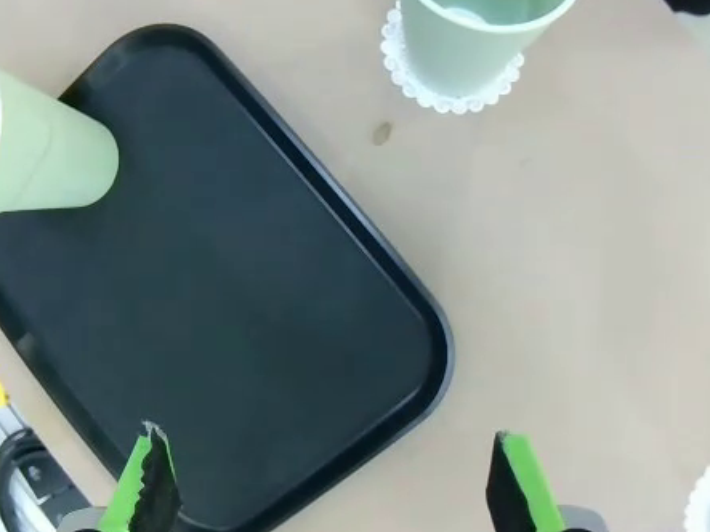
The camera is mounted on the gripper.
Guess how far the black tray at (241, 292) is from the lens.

The z-distance from the camera to the black tray at (241, 292) is 38.5 cm.

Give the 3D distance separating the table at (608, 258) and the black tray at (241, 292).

The real-world distance between the table at (608, 258) and the black tray at (241, 292) is approximately 25.1 cm.

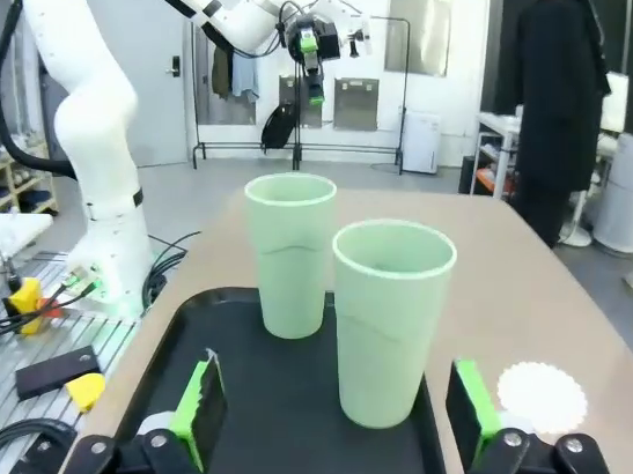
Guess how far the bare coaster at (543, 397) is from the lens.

The z-distance from the camera to the bare coaster at (543, 397) is 34.7 cm.

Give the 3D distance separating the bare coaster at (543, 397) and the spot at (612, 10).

The real-world distance between the bare coaster at (543, 397) and the spot at (612, 10) is approximately 468.7 cm.

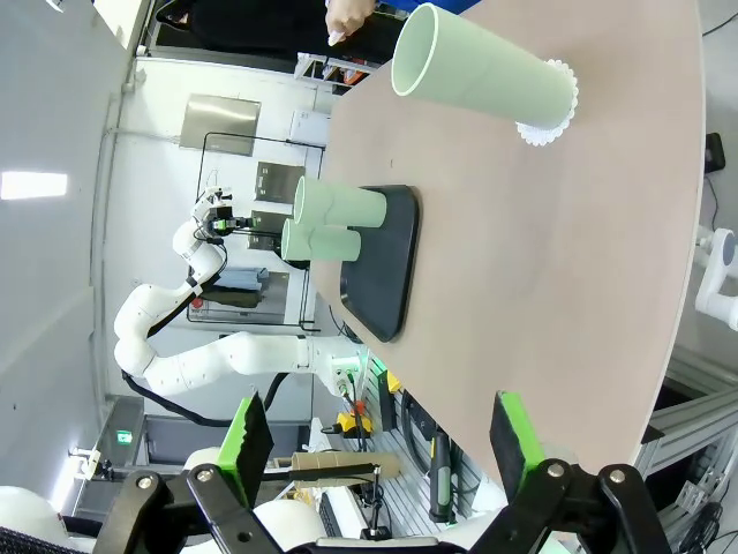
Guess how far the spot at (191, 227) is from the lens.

The z-distance from the camera to the spot at (191, 227) is 117.8 cm.

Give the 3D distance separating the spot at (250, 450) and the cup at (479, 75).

The real-world distance between the spot at (250, 450) and the cup at (479, 75) is approximately 31.5 cm.

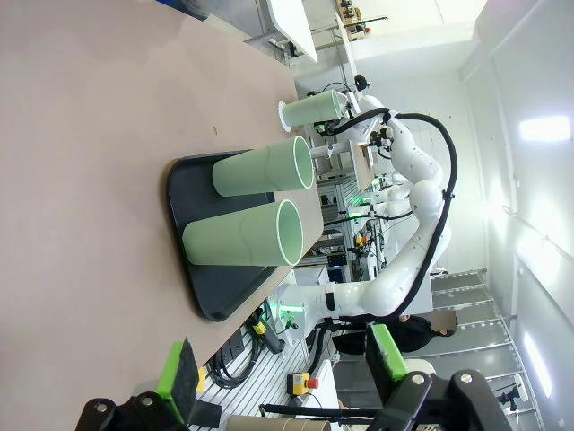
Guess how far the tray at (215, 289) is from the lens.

The z-distance from the camera to the tray at (215, 289) is 52.0 cm.

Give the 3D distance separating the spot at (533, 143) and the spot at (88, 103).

The real-world distance between the spot at (533, 143) and the spot at (88, 103) is approximately 389.3 cm.

